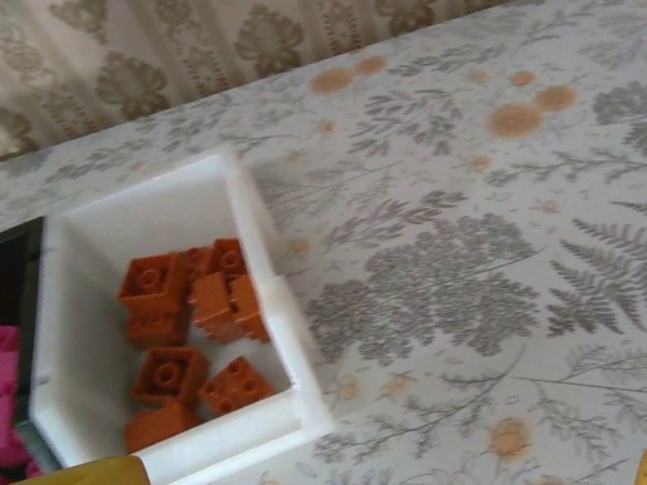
Of the white tray seen at column 201, row 201 and the orange-brown brick seen at column 237, row 387, the one the claw is nearest to is the orange-brown brick.
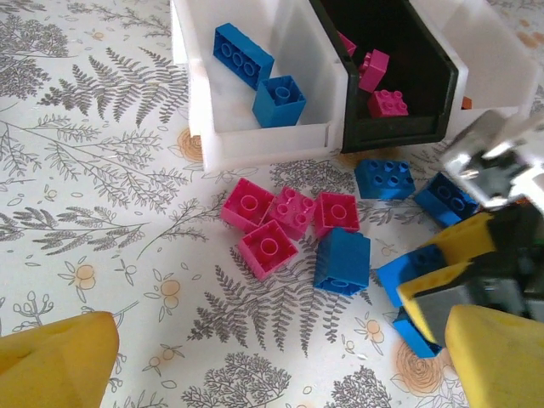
Of the pink lego seen at column 267, row 248 and the magenta brick seen at column 372, row 68, the one the claw is nearest to is the pink lego.
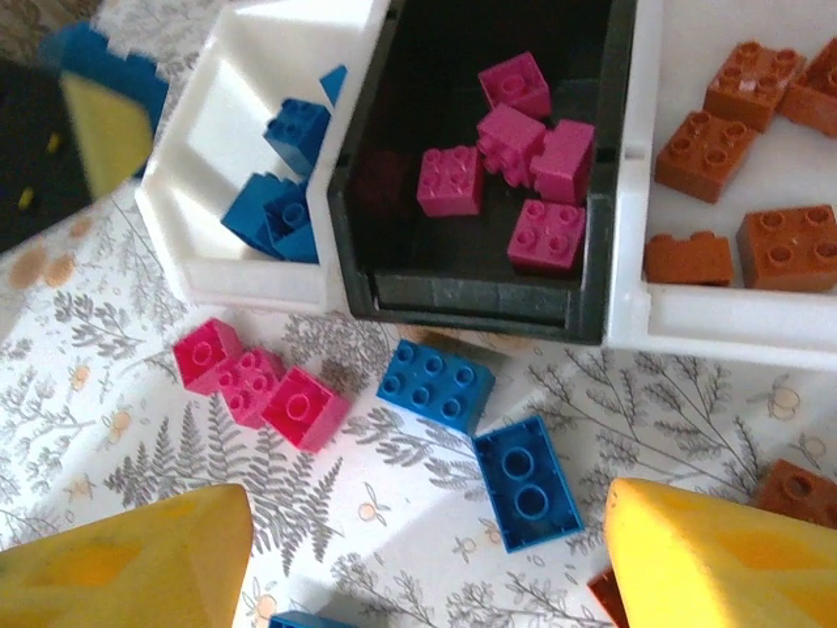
Of the pink brick seen at column 451, row 173 and the blue brick seen at column 428, row 382, the one the claw is nearest to is the blue brick.
